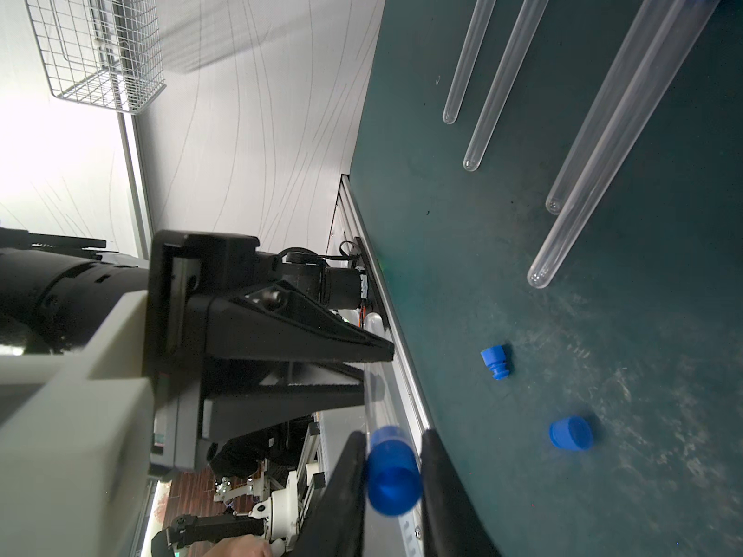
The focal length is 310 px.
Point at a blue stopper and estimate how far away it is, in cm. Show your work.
Position in the image: (394, 475)
Opposite edges: (366, 474), (418, 467)
Size in pixels = sqrt((418 - 366)**2 + (474 - 467)**2) = 52 px
Real size ~ 1.3 cm
Depth = focal length * real size / size in pixels = 310 * 1.3 / 52 = 7.8 cm
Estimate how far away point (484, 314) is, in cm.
25.1
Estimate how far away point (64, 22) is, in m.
0.433
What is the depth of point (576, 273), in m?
0.182
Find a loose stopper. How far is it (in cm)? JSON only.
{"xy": [495, 362], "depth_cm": 22.0}
